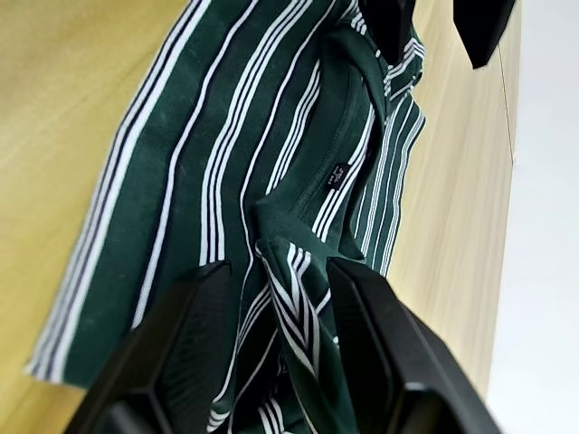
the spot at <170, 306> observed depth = 68 millimetres
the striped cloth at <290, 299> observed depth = 107 millimetres
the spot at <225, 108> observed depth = 119 millimetres
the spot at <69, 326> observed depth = 88 millimetres
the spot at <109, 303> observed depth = 92 millimetres
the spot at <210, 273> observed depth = 84 millimetres
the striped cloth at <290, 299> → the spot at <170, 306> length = 50 millimetres
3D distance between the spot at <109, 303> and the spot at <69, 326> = 13 millimetres
